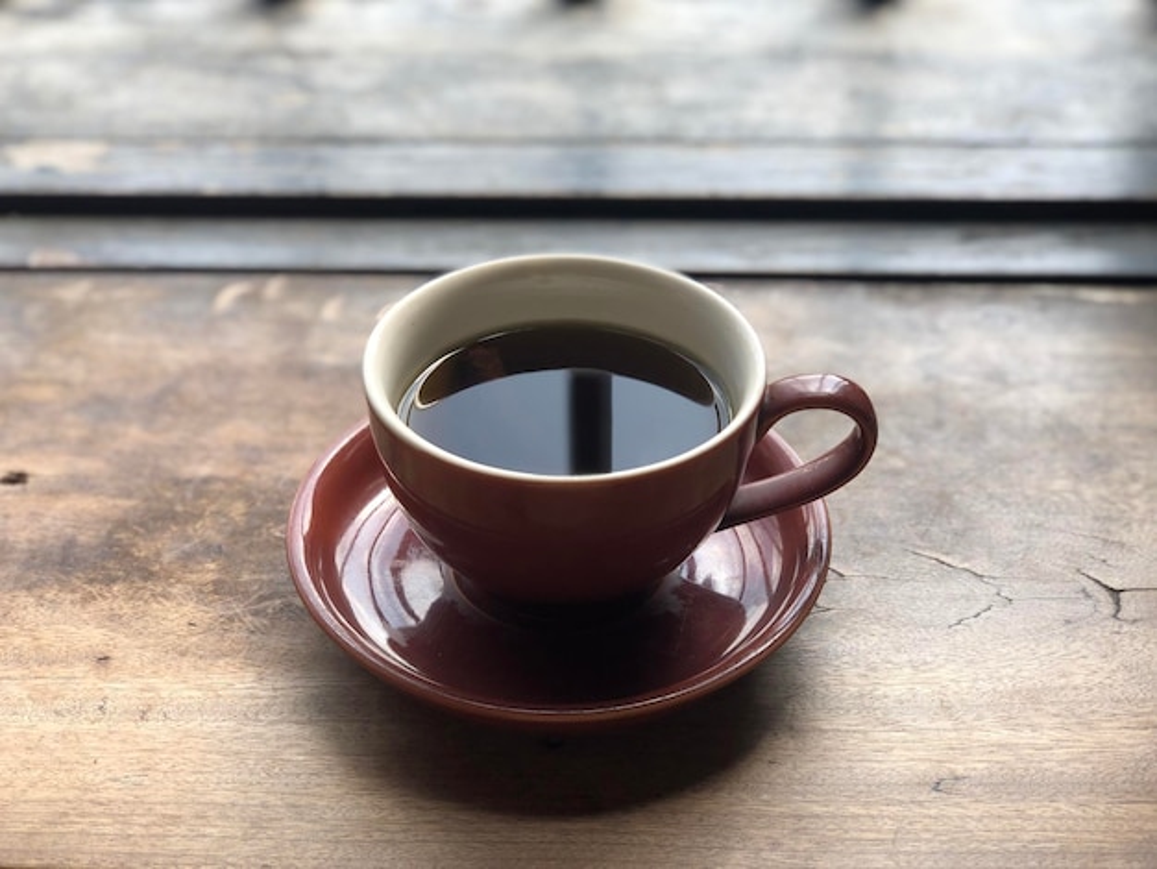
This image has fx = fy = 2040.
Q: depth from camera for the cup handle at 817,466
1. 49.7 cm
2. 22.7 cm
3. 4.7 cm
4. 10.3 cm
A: 1. 49.7 cm
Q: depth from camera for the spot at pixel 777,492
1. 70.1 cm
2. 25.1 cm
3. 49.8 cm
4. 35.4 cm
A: 3. 49.8 cm
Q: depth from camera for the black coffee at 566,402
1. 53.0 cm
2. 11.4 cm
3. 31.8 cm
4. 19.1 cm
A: 1. 53.0 cm
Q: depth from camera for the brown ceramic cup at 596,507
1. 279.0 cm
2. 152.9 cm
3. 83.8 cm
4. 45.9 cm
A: 4. 45.9 cm
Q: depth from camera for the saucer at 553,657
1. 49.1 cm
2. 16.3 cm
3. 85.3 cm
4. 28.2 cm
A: 1. 49.1 cm
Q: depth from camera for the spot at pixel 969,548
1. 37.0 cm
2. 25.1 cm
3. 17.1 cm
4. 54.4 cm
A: 4. 54.4 cm
